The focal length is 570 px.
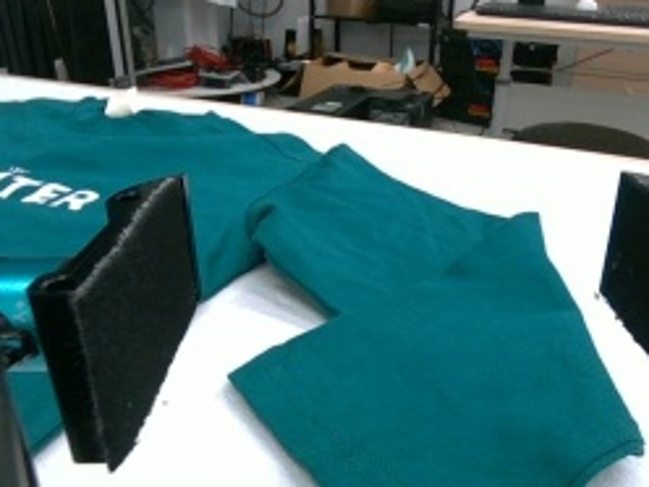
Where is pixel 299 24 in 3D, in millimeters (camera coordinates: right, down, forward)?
(-111, -1015, 2639)

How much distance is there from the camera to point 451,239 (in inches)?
11.40

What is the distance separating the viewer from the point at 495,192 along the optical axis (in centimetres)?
34.6

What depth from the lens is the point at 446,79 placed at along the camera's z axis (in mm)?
2250

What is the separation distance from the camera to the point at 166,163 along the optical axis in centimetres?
36.9

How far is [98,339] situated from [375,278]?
190mm

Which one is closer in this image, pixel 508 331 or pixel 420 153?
pixel 508 331

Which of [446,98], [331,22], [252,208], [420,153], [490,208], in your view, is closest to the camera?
[252,208]

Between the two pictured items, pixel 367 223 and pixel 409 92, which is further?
pixel 409 92

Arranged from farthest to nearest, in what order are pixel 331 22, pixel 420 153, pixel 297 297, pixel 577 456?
pixel 331 22
pixel 420 153
pixel 297 297
pixel 577 456

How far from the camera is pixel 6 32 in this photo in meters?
1.67

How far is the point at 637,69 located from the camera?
5.567ft

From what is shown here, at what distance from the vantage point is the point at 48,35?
5.934 ft

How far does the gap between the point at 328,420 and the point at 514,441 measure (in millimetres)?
56

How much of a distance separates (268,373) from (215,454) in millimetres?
35

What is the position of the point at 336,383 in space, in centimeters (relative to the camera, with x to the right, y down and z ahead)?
(0.4, 4.7, 19.0)

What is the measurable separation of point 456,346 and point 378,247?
8.4cm

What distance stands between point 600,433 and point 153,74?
7.407 feet

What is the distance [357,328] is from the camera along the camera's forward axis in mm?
216

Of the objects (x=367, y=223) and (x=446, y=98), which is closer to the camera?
(x=367, y=223)

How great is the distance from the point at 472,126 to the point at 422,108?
42.5 cm

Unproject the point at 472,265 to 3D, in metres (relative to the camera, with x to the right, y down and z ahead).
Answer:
(0.068, 0.010, 0.258)

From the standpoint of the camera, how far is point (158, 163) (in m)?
0.37
